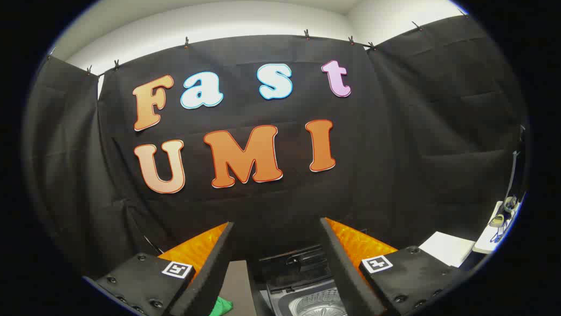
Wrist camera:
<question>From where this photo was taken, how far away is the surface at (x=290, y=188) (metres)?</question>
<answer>0.957</answer>
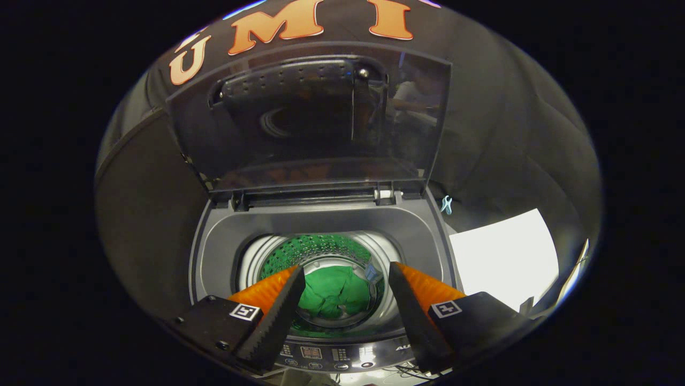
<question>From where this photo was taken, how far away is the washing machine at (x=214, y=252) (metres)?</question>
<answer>0.203</answer>
